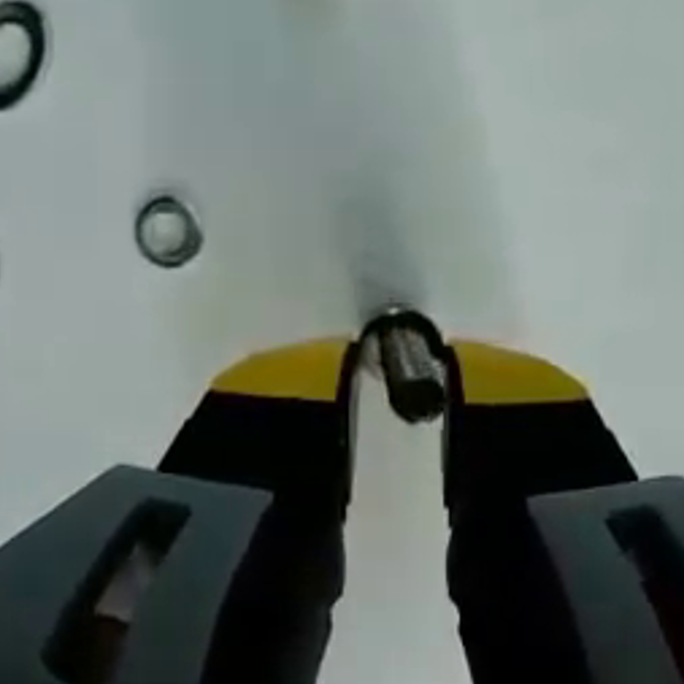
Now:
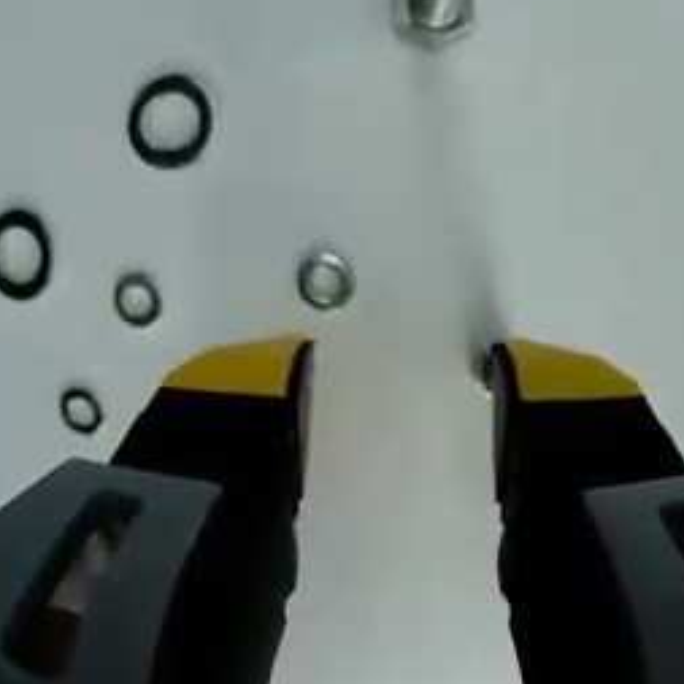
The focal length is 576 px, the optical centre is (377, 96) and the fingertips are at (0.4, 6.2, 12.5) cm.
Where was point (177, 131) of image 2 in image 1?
[9, 64]
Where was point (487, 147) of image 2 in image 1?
[370, 45]
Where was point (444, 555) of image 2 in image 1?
[404, 553]
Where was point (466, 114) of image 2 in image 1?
[340, 10]
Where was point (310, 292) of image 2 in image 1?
[149, 244]
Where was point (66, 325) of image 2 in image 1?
out of view
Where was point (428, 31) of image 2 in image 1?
out of view
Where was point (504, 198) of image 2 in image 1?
[397, 109]
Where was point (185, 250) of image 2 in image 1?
[21, 202]
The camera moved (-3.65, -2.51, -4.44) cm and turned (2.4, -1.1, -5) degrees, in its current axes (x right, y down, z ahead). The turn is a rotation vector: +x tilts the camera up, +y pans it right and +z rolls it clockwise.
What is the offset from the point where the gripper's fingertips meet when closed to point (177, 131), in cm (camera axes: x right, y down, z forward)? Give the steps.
In image 1: (9, 64)
Lens distortion: too large to triangulate
Estimated depth ≈ 19.8 cm
Right of the camera ≈ -7.2 cm
Down from the camera ≈ 1.3 cm
From the fingertips = (right, down, depth) - fingertips = (-7.2, 1.3, 19.8) - (0.4, 6.2, 12.5) = (-7.6, -4.9, 7.3) cm
Is that point where the fingertips would close? no
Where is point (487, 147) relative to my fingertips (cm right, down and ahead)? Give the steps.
In image 1: (370, 45)
Lens distortion: small
Corrected for the turn = (370, 45) rotated by (-2.4, 1.1, 5) degrees = (384, 69)
Shift in x = 384 - 487 = -103 px
Pixels from centre = 384 - 377 = 7 px
Depth = (focal length · move right - pixels from centre · move ahead) / shift = (576 · (-3.65) - 7 · (-4.44)) / (-103) = (-2102.4 - (-31.08)) / (-103) = -2071.32 / (-103) = 20.1 cm
Right of the camera = (x - centre x) · depth / focal length = (487 - 377) · 20.1 / 576 = 3.8 cm
Down from the camera = (y - centre y) · depth / focal length = (147 - 96) · 20.1 / 576 = 1.8 cm
From the fingertips = (right, down, depth) - fingertips = (3.8, 1.8, 20.1) - (0.4, 6.2, 12.5) = (3.4, -4.4, 7.6) cm
Is that point where the fingertips would close? no
